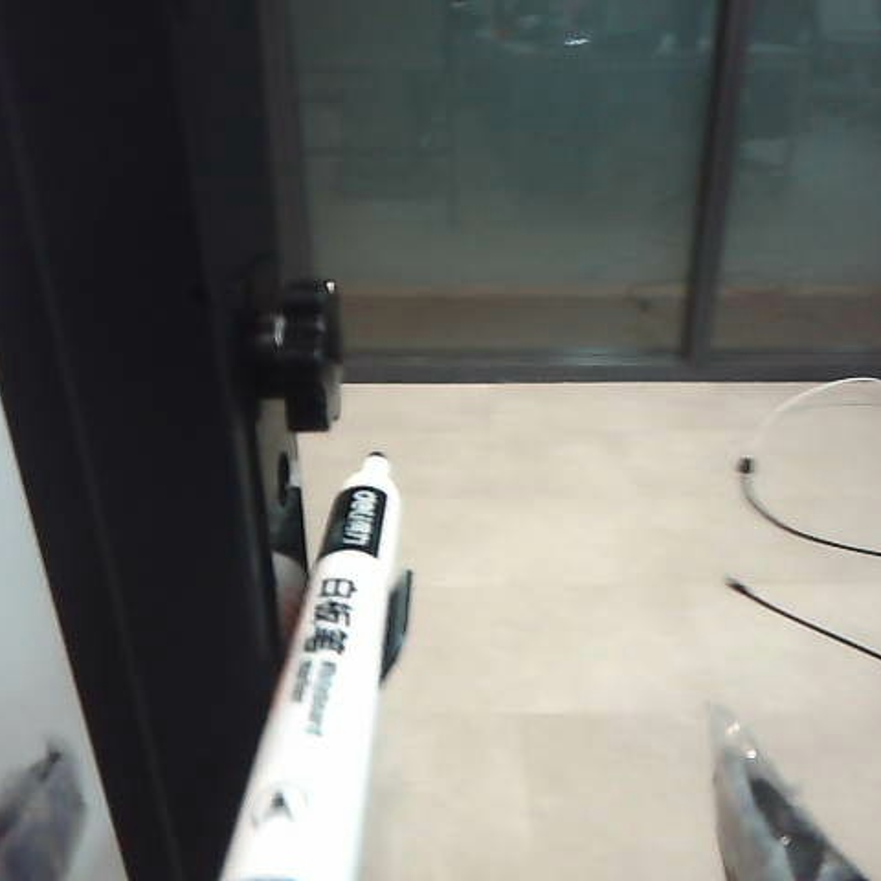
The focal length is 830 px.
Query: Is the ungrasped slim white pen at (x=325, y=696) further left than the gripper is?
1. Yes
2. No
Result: 1
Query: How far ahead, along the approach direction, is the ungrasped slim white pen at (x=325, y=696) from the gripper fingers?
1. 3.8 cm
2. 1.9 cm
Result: 2
